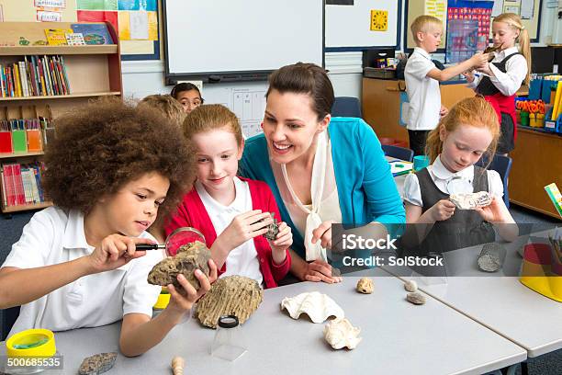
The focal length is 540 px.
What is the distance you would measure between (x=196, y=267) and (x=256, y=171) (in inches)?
34.2

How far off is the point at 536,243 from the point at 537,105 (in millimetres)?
3198

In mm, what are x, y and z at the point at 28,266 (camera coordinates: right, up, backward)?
(-605, -188, -1286)

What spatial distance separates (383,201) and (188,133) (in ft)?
2.49

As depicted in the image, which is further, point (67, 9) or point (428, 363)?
point (67, 9)

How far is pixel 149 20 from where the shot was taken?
4949 mm

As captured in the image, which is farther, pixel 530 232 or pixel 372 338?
pixel 530 232

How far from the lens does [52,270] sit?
1196 millimetres

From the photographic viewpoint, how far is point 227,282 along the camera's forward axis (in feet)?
4.62

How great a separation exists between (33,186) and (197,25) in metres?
2.10

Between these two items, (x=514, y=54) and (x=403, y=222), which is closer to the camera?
(x=403, y=222)

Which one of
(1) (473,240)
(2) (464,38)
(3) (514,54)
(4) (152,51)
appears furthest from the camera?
(2) (464,38)

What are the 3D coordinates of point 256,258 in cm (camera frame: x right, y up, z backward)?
(-8, -23, -175)

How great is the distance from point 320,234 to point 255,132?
417 cm

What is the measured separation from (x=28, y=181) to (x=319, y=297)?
3.93 meters

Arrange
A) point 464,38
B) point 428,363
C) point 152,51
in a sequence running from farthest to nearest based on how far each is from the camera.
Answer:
point 464,38
point 152,51
point 428,363

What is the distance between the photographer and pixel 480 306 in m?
1.48

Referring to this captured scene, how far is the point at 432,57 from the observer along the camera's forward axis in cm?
658

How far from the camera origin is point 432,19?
4.48 m

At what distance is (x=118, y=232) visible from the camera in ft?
4.61

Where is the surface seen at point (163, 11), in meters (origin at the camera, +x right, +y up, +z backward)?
(-1.08, 1.62, -4.95)

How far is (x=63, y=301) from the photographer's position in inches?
54.6

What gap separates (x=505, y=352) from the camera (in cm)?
125
